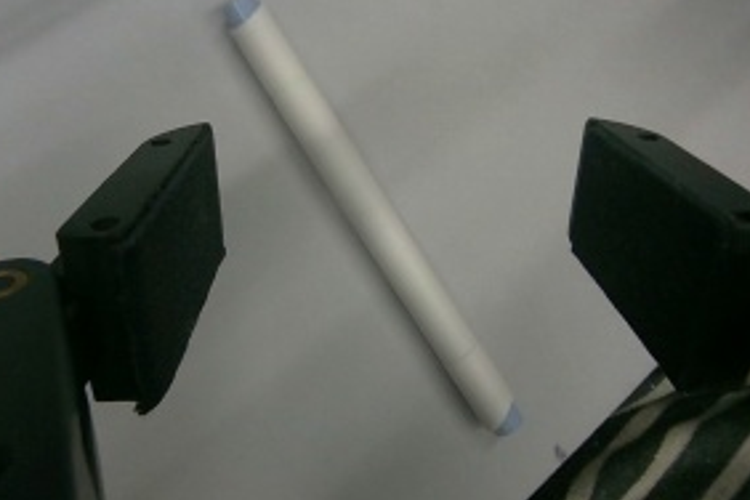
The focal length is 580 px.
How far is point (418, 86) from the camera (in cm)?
18.3
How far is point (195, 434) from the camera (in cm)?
15.6
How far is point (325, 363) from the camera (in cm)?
16.7
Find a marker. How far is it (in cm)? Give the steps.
Position in the image: (309, 118)
Edge pixels: (354, 226), (390, 203)
Apparent size = √((390 − 354)² + (226 − 203)²) = 43 px
True size ≈ 1.2 cm
Distance from the camera = focal length × true size / apparent size = 580 × 1.2 / 43 = 16.2 cm
